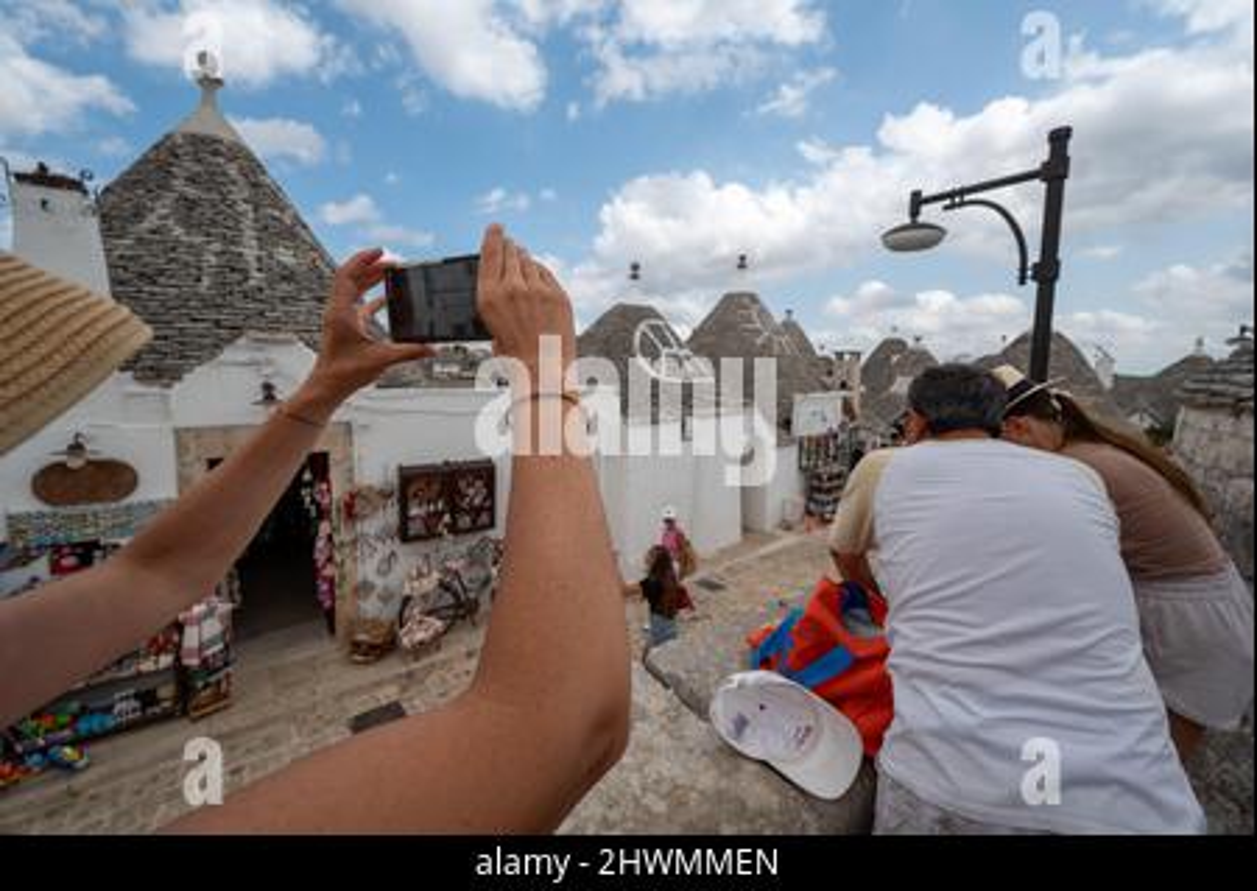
Operator: The smartphone vs the red and blue backpack: is the first one nearer the camera? (Y/N)
Robot: Y
Operator: i need the depth for the white baseball cap
Roughly is fine.
Robot: 103 centimeters, roughly.
Operator: In terms of depth, which comes first from the camera: the surface at (551, 523) or the surface at (157, 599)?
Robot: The surface at (551, 523) is closer.
